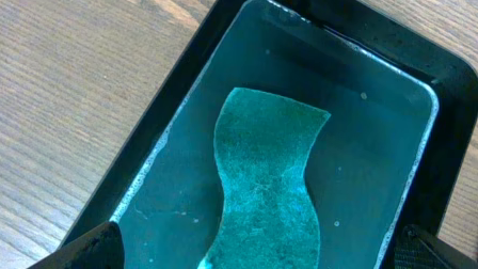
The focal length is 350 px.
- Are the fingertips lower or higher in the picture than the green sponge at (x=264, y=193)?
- Lower.
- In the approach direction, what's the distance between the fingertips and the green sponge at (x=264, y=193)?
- 0.094 m.
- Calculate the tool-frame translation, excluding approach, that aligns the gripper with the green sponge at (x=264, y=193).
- Right 0.003 m; down 0.057 m.
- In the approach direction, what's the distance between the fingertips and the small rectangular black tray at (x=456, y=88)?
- 0.162 m.
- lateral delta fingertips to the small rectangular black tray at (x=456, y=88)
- Right 0.141 m.
